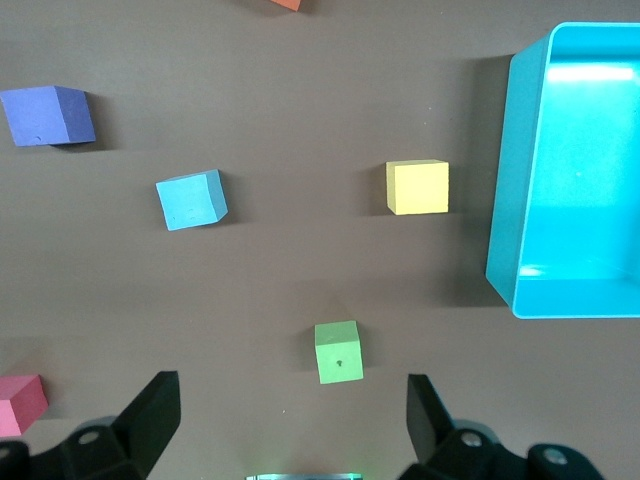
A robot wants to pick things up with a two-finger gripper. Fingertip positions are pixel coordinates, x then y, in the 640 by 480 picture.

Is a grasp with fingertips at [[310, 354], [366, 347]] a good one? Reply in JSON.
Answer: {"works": true}

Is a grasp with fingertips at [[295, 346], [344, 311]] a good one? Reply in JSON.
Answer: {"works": false, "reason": "slips"}

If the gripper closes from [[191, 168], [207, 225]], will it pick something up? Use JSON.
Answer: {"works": true}

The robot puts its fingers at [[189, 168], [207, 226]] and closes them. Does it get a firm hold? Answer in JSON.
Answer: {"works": true}

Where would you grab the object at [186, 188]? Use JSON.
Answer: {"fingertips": [[173, 167], [216, 227]]}

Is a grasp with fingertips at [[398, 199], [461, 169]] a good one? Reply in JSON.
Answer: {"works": false, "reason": "finger_hits_object"}

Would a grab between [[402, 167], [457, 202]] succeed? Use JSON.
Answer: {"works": false, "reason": "finger_hits_object"}

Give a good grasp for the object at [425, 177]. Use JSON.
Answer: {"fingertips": [[413, 153], [414, 216]]}

